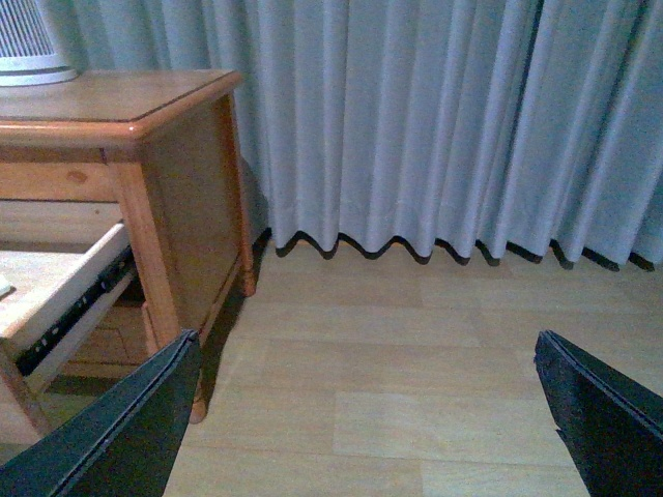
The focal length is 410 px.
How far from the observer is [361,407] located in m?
0.728

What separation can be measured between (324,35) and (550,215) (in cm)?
69.4

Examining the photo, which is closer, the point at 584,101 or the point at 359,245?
the point at 584,101

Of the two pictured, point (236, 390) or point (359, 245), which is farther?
point (359, 245)

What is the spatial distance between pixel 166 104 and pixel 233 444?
0.520 metres

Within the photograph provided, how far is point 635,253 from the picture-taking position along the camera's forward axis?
1101 millimetres

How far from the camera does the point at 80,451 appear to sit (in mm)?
63

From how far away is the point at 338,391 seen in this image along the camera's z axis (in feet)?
2.485

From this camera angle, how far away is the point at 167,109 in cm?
47.1

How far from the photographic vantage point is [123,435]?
70 millimetres

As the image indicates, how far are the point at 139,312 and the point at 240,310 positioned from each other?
43.6 centimetres

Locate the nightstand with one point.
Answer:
(177,207)

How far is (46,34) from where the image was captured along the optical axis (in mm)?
628

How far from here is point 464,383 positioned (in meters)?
0.780

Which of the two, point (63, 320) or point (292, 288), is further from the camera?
point (292, 288)

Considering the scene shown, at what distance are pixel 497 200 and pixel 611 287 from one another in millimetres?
366

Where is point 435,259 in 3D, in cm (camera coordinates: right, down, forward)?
(28.9, 1.6, 115.0)

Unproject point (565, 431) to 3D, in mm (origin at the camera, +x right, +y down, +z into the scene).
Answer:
(51, 39, 89)
